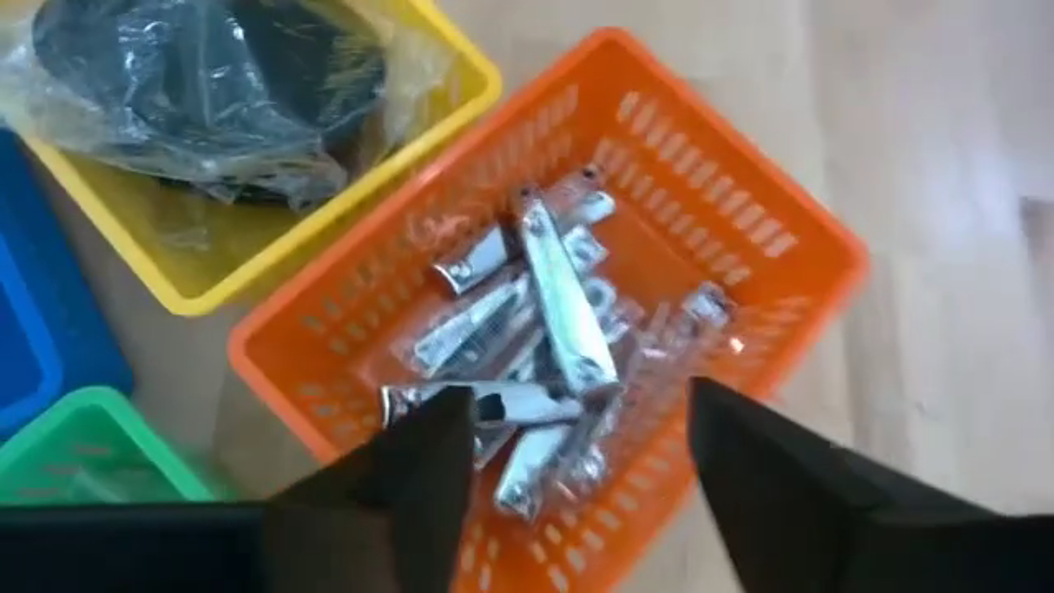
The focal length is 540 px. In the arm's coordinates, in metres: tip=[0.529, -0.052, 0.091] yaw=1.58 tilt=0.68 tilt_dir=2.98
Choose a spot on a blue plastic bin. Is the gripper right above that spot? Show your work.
Blue plastic bin: at (33, 331)
Spot straight below the gripper: (538, 423)
Gap right in the image ≈ -0.126 m
Gap up in the image ≈ 0.017 m
Image right, in the arm's axes = (cos(yaw), sin(yaw)) = (cos(1.58), sin(1.58)) = (-0.009, 1.000)
Image up, in the arm's axes = (-sin(yaw), cos(yaw)) = (-1.000, -0.009)
Move = gap right × image right + gap up × image up = -0.126 × (-0.009, 1.000) + 0.017 × (-1.000, -0.009) = (-0.016, -0.126) m
New position = tip + move = (0.529, -0.052) + (-0.016, -0.126) = (0.513, -0.178) m
Length of the move = √((-0.016)² + (-0.126)²) = 0.127 m
Lined up (within 0.02 m)? 0.127 ≥ 0.02, so no
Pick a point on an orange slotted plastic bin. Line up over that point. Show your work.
Orange slotted plastic bin: at (774, 247)
Spot straight below the gripper: (538, 423)
Gap right in the image ≈ 0.080 m
Gap up in the image ≈ 0.057 m
Image right, in the arm's axes = (cos(yaw), sin(yaw)) = (cos(1.58), sin(1.58)) = (-0.009, 1.000)
Image up, in the arm's axes = (-sin(yaw), cos(yaw)) = (-1.000, -0.009)
Move = gap right × image right + gap up × image up = 0.080 × (-0.009, 1.000) + 0.057 × (-1.000, -0.009) = (-0.058, 0.079) m
New position = tip + move = (0.529, -0.052) + (-0.058, 0.079) = (0.471, 0.027) m
Length of the move = √((-0.058)² + 0.079²) = 0.098 m
Lined up to begin with (within 0.02 m)? 0.098 ≥ 0.02, so no
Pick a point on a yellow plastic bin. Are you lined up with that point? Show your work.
Yellow plastic bin: at (447, 74)
Spot straight below the gripper: (538, 423)
Gap right in the image ≈ -0.032 m
Gap up in the image ≈ 0.102 m
Image right, in the arm's axes = (cos(yaw), sin(yaw)) = (cos(1.58), sin(1.58)) = (-0.009, 1.000)
Image up, in the arm's axes = (-sin(yaw), cos(yaw)) = (-1.000, -0.009)
Move = gap right × image right + gap up × image up = -0.032 × (-0.009, 1.000) + 0.102 × (-1.000, -0.009) = (-0.102, -0.033) m
New position = tip + move = (0.529, -0.052) + (-0.102, -0.033) = (0.427, -0.085) m
Length of the move = √((-0.102)² + (-0.033)²) = 0.107 m
Lined up (within 0.02 m)? 0.107 ≥ 0.02, so no
